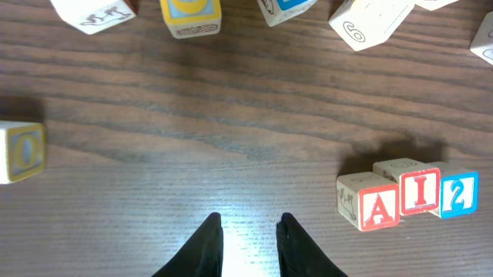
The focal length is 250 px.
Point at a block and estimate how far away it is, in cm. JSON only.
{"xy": [367, 191], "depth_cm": 16.0}
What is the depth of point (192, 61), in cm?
16.1
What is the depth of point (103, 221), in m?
0.168
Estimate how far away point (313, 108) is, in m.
0.177
